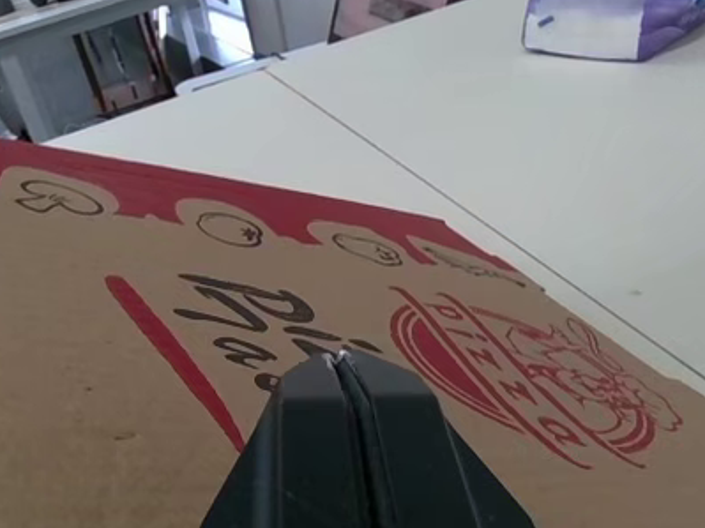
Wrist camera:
**So how far away from us is point [562, 278] in this picture?
Options: 2681 mm | 645 mm | 1315 mm | 317 mm**
317 mm

**Which is farther from the spot the photo was taken from, point [352, 498] or point [237, 198]?
Options: point [352, 498] | point [237, 198]**
point [237, 198]

**What's the camera's distance to point [161, 491]?
Options: 88 mm | 165 mm | 310 mm | 47 mm**
88 mm

**What distance is point [175, 394] from the camera at?
Options: 110 mm | 61 mm**
110 mm

